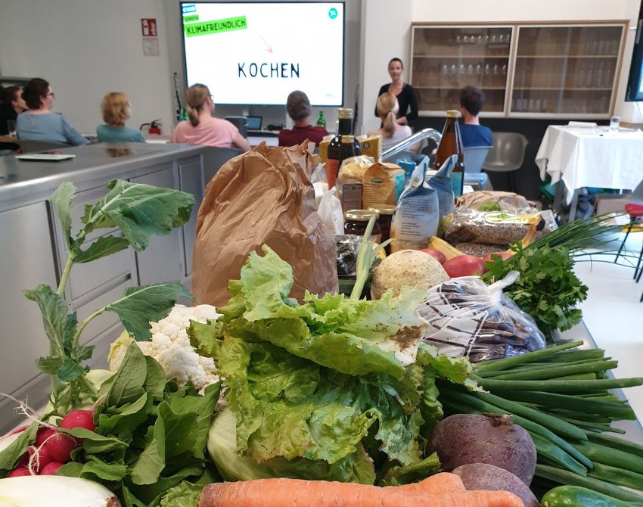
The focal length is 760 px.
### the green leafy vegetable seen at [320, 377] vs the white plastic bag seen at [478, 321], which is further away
white plastic bag

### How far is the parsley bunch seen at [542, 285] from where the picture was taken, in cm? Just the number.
117.7

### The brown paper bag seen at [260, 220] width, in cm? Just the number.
27.3

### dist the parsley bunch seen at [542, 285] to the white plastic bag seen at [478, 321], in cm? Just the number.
18.2

